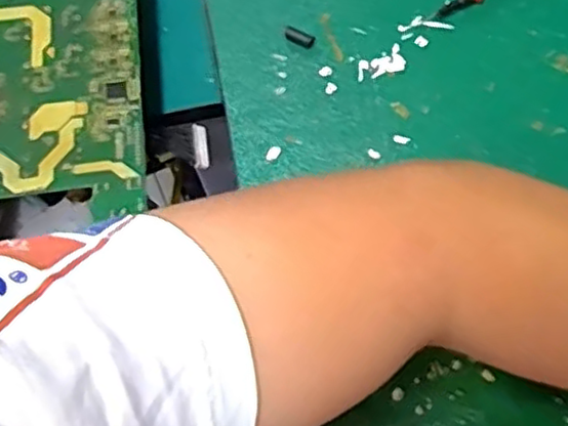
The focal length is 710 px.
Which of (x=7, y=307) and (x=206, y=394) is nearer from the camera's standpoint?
(x=7, y=307)

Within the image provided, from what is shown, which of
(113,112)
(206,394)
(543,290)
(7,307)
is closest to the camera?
(7,307)

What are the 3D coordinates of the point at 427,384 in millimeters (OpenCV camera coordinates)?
(73, 86, 363)

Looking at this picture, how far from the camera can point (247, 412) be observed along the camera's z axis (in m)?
0.231

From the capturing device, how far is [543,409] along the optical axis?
1.166ft

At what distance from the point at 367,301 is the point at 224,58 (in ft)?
0.893

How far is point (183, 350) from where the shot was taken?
21.3 cm

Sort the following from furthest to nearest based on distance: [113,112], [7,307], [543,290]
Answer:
[113,112]
[543,290]
[7,307]

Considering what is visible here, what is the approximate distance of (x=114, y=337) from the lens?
0.203 metres

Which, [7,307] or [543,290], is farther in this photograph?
[543,290]

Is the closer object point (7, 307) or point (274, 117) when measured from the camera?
point (7, 307)

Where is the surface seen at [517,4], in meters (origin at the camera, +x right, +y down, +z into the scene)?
(0.160, -0.143, 0.466)

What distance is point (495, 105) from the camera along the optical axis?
0.443 m

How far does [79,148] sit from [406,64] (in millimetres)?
214

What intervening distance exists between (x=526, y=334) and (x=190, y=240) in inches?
5.36

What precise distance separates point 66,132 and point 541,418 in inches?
11.92

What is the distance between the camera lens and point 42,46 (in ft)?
1.433

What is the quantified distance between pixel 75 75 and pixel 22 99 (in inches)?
1.35

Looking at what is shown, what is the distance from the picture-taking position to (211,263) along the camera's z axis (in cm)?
23.0

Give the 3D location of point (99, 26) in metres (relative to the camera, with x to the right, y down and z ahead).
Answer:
(-0.115, -0.118, 0.441)

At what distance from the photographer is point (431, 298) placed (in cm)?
25.3

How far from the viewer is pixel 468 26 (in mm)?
462
